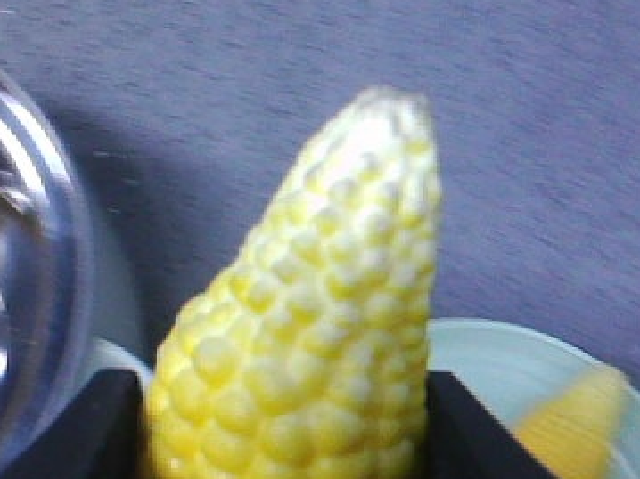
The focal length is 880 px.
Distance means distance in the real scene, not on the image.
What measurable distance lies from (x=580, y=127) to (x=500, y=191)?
0.058 m

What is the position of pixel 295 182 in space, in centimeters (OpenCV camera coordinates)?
(-0.3, -0.7, 10.9)

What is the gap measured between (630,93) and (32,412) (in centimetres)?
34.7

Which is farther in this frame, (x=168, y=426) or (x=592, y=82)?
(x=592, y=82)

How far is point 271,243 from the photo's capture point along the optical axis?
0.343 ft

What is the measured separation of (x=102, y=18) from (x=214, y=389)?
42.3cm

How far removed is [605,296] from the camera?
1.409 feet

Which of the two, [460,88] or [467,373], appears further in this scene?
[460,88]

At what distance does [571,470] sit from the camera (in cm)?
35.5

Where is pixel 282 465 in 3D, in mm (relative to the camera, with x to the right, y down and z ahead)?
(-4, 25, 97)

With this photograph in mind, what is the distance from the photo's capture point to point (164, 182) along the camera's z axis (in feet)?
1.464

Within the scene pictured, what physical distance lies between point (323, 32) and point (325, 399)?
0.407 metres

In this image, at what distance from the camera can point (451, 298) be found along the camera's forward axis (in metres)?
0.426

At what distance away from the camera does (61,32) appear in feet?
1.573

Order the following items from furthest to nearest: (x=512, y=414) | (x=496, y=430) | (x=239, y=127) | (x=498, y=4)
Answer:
1. (x=498, y=4)
2. (x=239, y=127)
3. (x=512, y=414)
4. (x=496, y=430)

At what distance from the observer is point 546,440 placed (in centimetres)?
36.1

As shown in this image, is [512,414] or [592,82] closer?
[512,414]

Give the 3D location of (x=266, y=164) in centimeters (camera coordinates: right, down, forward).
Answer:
(-2.7, -3.8, 45.1)

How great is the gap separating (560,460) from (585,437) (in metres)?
0.014

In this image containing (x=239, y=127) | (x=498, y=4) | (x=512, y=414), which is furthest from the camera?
(x=498, y=4)

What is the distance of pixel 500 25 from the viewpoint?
0.489 metres

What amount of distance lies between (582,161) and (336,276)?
384mm

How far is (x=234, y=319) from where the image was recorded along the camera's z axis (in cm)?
10.2
